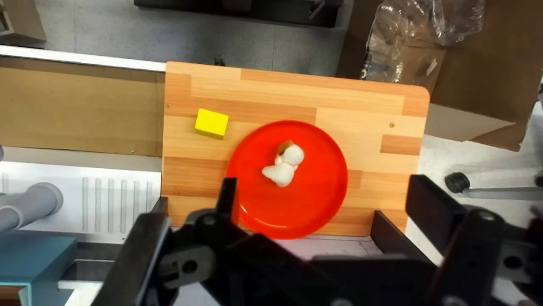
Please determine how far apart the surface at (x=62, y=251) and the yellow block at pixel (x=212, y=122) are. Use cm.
Approx. 26.1 centimetres
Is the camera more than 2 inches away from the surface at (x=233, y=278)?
Yes
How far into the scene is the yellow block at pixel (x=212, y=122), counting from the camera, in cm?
Approx. 42.7 centimetres
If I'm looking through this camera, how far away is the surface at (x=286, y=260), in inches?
Approx. 3.4 inches
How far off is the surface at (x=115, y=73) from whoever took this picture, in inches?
Approx. 20.1 inches
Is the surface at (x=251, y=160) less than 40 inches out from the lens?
Yes
